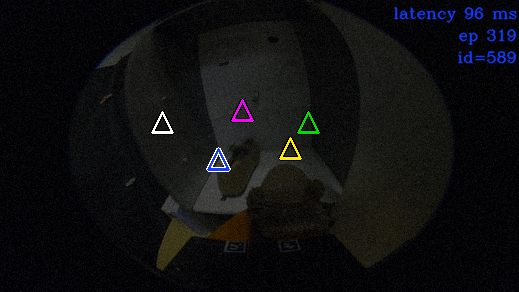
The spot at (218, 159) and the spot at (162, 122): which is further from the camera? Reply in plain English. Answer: Of the pair the spot at (218, 159) and the spot at (162, 122), the one farther out is the spot at (218, 159).
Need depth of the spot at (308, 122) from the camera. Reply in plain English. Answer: In camera coordinates, the spot at (308, 122) has a depth of 16.4 inches.
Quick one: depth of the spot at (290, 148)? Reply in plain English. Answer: The depth of the spot at (290, 148) is 17.4 inches.
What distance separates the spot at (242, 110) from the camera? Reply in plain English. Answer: The depth of the spot at (242, 110) is 16.0 inches.
